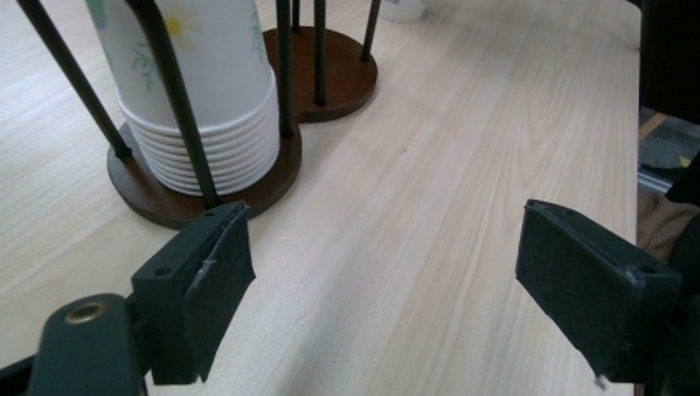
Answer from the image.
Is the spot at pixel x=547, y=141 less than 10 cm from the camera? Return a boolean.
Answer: false
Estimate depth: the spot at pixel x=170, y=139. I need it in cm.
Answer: 15.5
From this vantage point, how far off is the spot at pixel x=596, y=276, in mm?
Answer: 70
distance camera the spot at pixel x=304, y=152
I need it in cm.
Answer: 22.6
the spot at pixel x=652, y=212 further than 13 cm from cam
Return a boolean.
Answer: true
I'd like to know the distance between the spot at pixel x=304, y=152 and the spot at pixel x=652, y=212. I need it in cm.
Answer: 30.6
